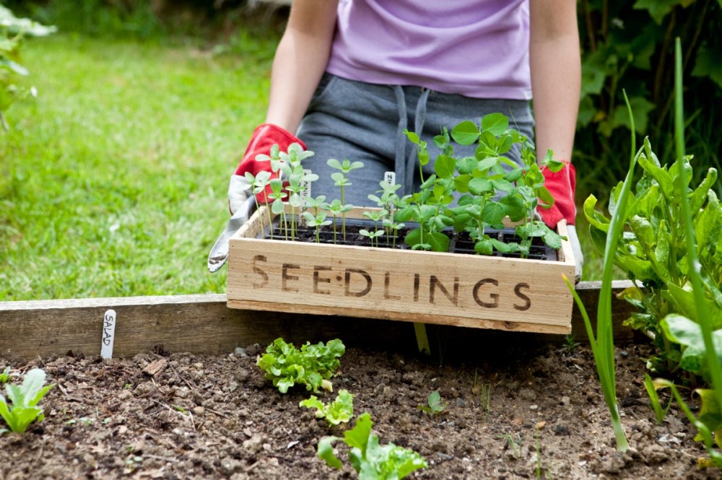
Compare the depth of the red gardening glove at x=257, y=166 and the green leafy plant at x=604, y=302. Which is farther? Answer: The red gardening glove
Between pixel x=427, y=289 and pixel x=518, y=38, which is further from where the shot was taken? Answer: Pixel x=518, y=38
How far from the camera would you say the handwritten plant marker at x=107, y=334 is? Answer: 151 cm
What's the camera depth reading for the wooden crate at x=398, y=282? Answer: 144 cm
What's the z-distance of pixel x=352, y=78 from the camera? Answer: 190 cm
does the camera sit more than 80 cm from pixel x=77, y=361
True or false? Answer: True
